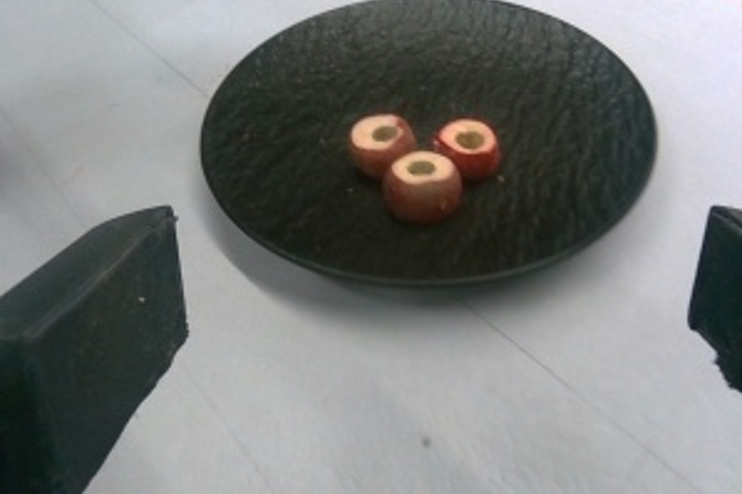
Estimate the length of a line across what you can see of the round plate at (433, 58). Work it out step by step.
True size ≈ 20.0 cm
Edges: (202, 140), (653, 140)
Size in pixels = 653 − 202 = 451 px
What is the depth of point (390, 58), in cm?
30.4
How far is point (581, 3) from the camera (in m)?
0.357
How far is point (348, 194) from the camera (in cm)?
23.5
